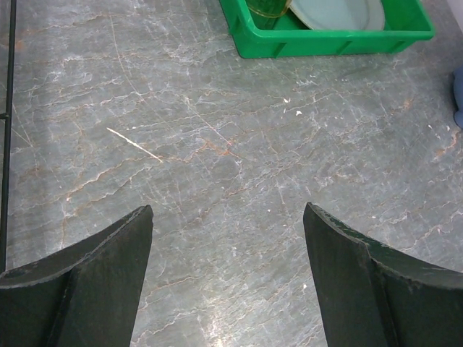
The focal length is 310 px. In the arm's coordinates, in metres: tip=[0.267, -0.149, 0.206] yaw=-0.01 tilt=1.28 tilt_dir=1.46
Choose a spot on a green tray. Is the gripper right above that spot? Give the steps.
Green tray: pixel (286, 41)
Where the gripper would land: (166, 260)
Gap right in the image: about 0.122 m
Gap up in the image: about 0.275 m
Image right, in the arm's axes = (cos(yaw), sin(yaw)) = (cos(-0.01), sin(-0.01)) = (1.000, -0.010)
Image up, in the arm's axes = (-sin(yaw), cos(yaw)) = (0.010, 1.000)
Move = gap right * image right + gap up * image up = 0.122 * (1.000, -0.010) + 0.275 * (0.010, 1.000) = (0.125, 0.274) m
New position = tip + move = (0.267, -0.149) + (0.125, 0.274) = (0.392, 0.125) m
Length of the move = sqrt(0.125^2 + 0.274^2) = 0.301 m
Lined up (within 0.02 m)? 0.301 >= 0.02, so no
